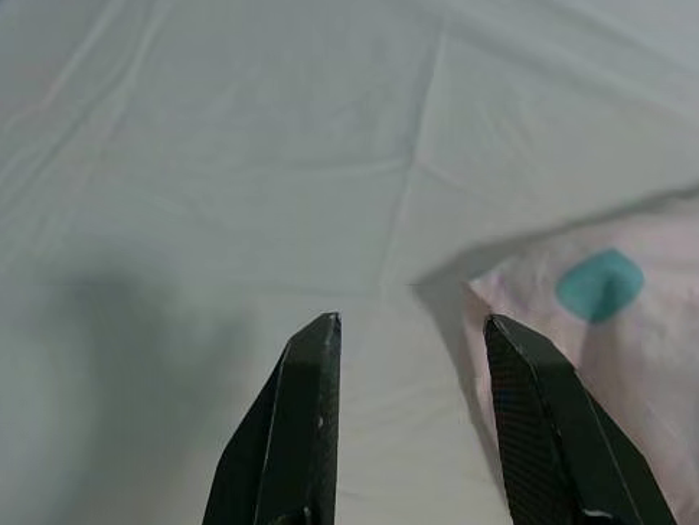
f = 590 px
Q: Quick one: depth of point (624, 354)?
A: 27.9 centimetres
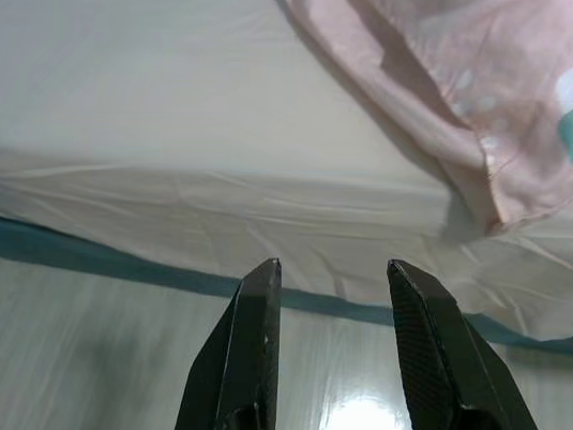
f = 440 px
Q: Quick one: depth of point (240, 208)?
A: 45.3 centimetres
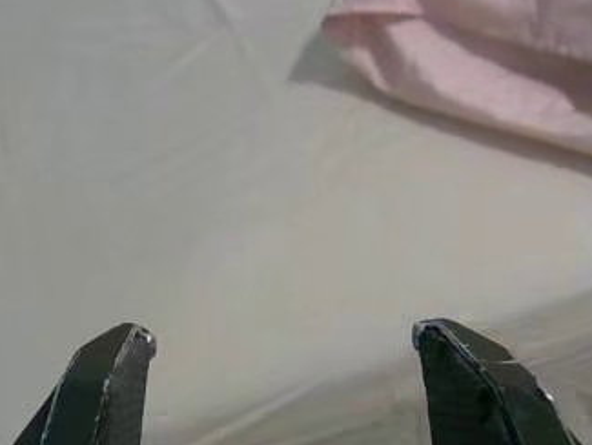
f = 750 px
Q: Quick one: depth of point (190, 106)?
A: 64.7 centimetres
